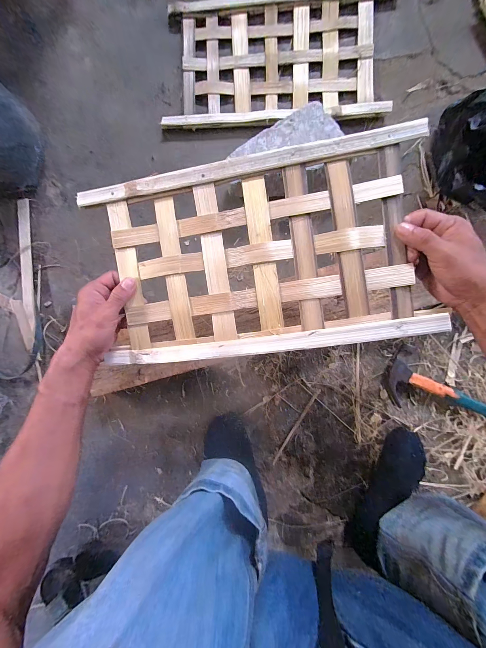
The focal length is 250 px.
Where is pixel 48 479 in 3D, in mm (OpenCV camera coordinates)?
(-209, 167, 265)

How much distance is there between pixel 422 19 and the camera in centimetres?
43.6

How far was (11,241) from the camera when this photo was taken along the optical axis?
0.485 m

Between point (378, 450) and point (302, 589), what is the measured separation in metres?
0.247

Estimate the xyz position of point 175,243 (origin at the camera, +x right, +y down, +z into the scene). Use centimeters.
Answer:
(-8.5, -10.1, 30.9)

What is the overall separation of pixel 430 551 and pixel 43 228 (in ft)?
2.682

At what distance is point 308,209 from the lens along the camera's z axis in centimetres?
29.2

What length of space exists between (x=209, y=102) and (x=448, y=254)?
1.594 feet

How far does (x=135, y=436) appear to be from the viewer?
1.632ft

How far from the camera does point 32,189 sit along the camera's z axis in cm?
48.9

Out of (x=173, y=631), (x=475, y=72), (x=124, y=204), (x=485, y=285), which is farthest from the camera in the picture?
(x=475, y=72)

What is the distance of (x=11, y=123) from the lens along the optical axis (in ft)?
1.406

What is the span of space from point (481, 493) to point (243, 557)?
0.451 metres

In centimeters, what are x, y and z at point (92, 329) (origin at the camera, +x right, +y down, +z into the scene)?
(-18.0, 0.7, 29.4)

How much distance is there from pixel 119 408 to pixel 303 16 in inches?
31.95

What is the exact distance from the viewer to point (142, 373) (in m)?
0.448

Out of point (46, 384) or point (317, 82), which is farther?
point (317, 82)

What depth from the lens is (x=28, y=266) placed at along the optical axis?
1.622 ft

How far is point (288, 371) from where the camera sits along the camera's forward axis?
0.473 meters

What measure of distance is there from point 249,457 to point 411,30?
83.3 cm

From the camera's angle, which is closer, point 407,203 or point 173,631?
point 173,631

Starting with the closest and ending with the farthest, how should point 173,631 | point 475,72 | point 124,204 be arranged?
point 173,631 → point 124,204 → point 475,72

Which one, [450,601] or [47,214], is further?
[47,214]
